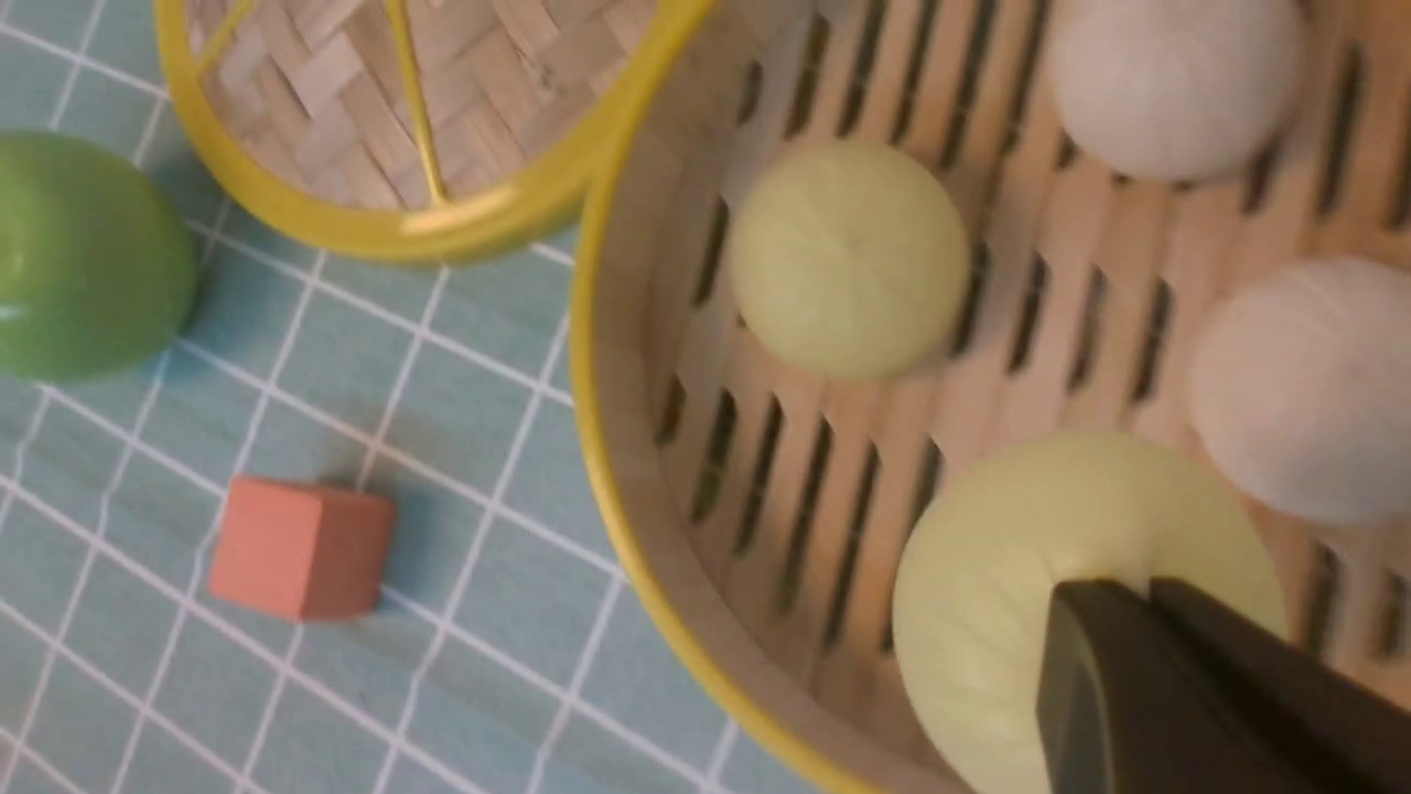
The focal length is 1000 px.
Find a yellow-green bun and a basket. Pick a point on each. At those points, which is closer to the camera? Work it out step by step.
Yellow-green bun: at (850, 249), depth ≈ 22.2 cm
Basket: at (766, 470), depth ≈ 26.2 cm
Compare the depths: 22.2 < 26.2
Answer: yellow-green bun
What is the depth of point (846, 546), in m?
0.250
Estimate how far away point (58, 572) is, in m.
0.398
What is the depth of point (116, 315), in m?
0.329
